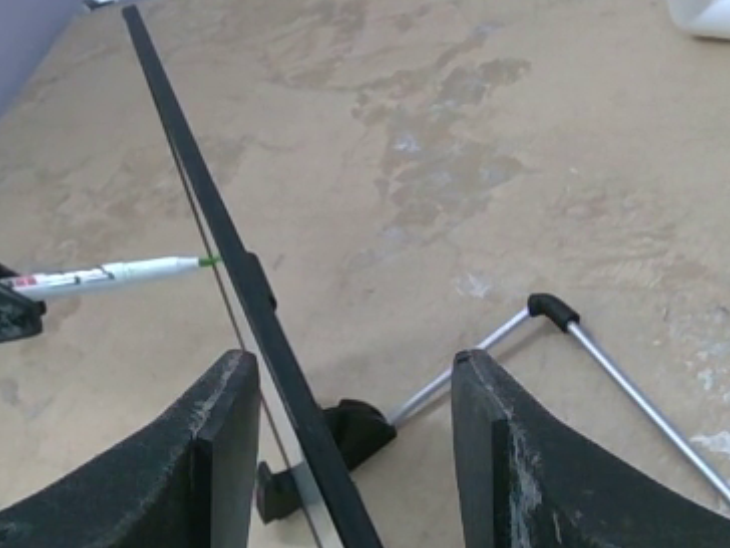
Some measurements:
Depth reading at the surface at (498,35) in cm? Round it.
57 cm

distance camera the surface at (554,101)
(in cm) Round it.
50 cm

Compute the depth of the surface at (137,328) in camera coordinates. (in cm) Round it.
57 cm

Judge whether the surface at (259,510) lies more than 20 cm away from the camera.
yes

